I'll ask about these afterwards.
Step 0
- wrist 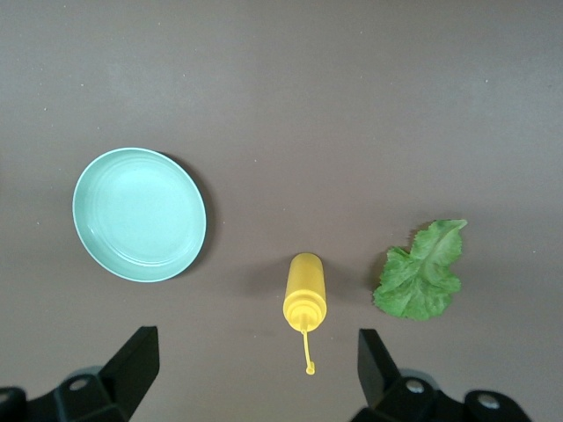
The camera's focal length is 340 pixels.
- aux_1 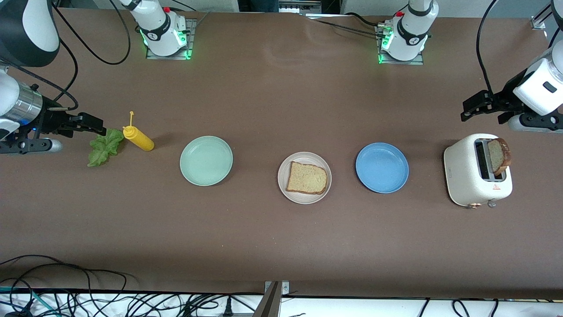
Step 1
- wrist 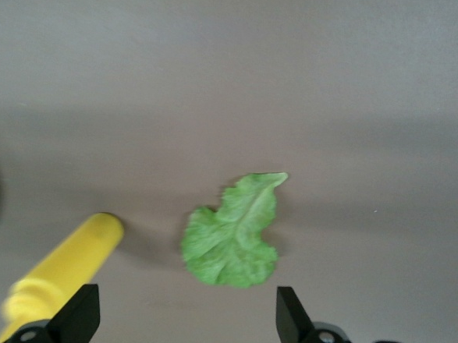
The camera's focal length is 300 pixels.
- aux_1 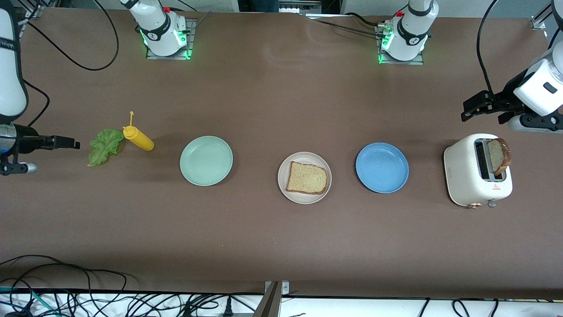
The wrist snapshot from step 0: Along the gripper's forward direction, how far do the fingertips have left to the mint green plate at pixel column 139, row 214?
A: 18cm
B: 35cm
B
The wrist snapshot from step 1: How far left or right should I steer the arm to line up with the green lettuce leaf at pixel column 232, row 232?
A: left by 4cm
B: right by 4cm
B
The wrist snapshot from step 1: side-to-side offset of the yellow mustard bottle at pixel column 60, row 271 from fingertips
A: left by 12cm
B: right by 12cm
A
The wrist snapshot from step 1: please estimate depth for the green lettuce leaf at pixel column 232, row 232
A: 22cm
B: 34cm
B
